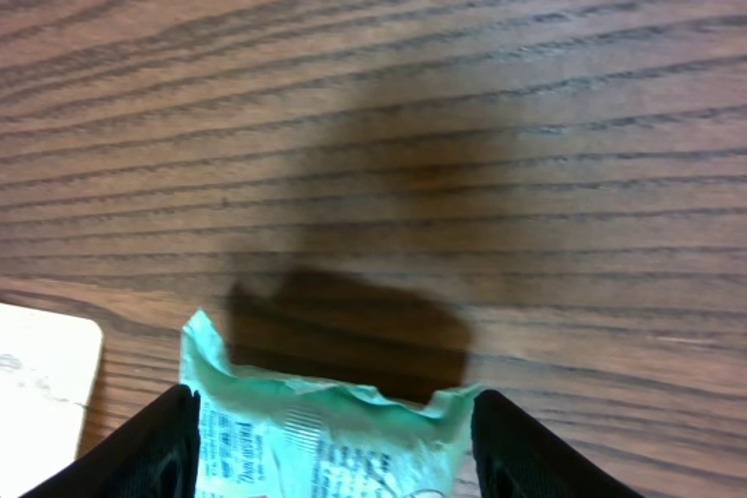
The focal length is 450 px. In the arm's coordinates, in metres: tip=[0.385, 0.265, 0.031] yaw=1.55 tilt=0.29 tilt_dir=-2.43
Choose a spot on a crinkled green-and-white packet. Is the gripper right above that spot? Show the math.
Crinkled green-and-white packet: at (306, 437)
Going straight down, the gripper lands at: (359, 376)
Gap right in the image ≈ -0.010 m
Gap up in the image ≈ -0.010 m
Image right, in the arm's axes = (cos(yaw), sin(yaw)) = (cos(1.55), sin(1.55)) = (0.021, 1.000)
Image up, in the arm's axes = (-sin(yaw), cos(yaw)) = (-1.000, 0.021)
Move = gap right × image right + gap up × image up = -0.010 × (0.021, 1.000) + (-0.010) × (-1.000, 0.021) = (0.010, -0.010) m
Target = tip + move = (0.385, 0.265) + (0.010, -0.010) = (0.395, 0.255) m
Distance to move = √(0.010² + (-0.010)²) = 0.014 m
Lined up (within 0.02 m)? 0.014 < 0.02, so yes
